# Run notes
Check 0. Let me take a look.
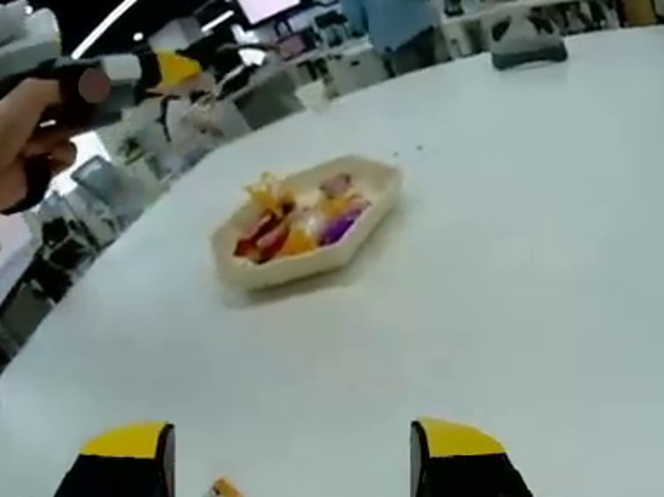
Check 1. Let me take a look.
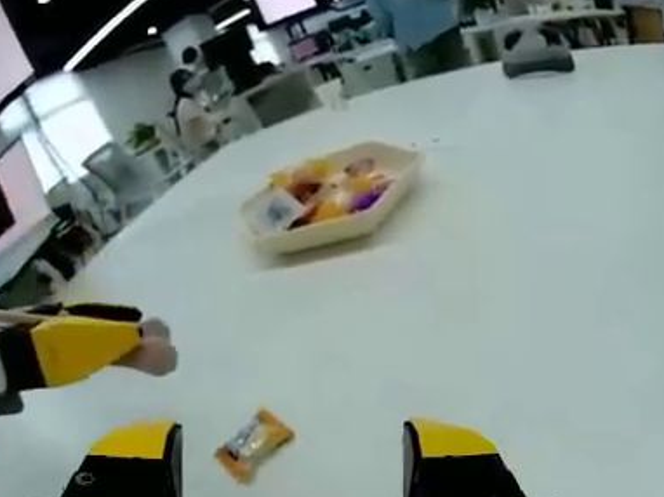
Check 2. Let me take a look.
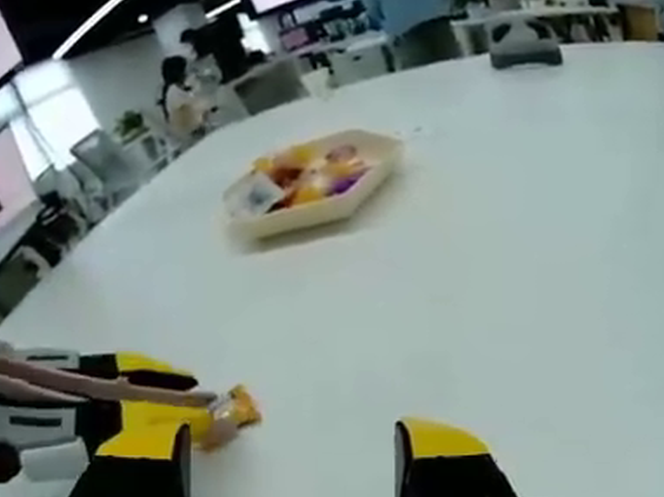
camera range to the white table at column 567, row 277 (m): 0.194
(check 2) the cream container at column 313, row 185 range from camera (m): 0.364
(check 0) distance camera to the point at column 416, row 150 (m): 0.450
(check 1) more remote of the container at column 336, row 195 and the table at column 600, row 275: container
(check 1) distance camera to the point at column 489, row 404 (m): 0.160
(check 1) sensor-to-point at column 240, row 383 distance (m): 0.235
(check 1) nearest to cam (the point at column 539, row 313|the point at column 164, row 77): point at column 539, row 313
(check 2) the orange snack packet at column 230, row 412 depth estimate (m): 0.183
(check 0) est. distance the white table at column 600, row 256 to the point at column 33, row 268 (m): 0.925
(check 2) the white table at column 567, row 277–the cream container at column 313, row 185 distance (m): 0.250
